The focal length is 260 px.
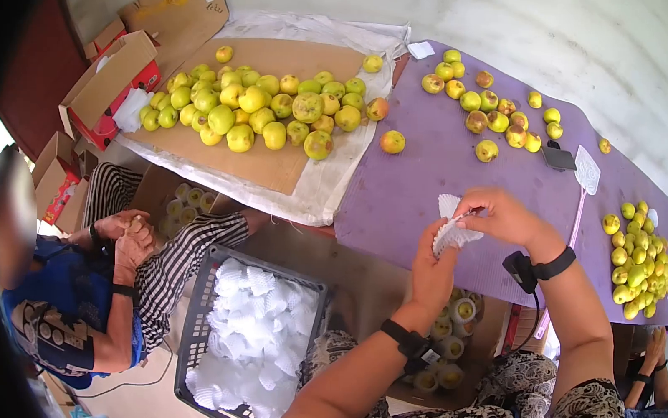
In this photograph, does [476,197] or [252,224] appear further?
[252,224]

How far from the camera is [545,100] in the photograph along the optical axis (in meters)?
0.678

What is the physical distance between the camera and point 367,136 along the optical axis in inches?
23.66

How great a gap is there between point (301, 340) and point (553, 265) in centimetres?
65.6

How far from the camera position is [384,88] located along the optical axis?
678 millimetres

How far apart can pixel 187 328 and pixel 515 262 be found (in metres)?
0.755

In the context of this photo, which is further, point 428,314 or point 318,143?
point 318,143

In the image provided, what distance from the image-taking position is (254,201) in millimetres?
538

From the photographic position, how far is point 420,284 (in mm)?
349

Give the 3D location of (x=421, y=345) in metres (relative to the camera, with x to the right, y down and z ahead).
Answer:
(0.123, 0.204, 0.326)

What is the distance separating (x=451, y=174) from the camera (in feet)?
1.822

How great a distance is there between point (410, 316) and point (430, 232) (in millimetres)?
129

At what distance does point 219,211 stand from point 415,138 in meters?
0.605

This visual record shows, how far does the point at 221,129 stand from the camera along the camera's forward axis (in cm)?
54.3

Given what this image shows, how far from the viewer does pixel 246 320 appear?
0.656 metres

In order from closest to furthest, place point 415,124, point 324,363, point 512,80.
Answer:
point 324,363 → point 415,124 → point 512,80

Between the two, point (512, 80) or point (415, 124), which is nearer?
point (415, 124)

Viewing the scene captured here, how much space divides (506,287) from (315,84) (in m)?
0.683

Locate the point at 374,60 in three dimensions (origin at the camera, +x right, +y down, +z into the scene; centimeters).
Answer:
(10.9, -45.0, 67.8)

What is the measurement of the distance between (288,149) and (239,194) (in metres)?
0.157

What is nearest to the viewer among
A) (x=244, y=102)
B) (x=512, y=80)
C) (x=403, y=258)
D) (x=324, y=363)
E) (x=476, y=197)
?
(x=476, y=197)

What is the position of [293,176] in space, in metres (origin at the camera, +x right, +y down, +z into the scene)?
(-0.092, -0.073, 0.572)

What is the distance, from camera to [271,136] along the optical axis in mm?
559
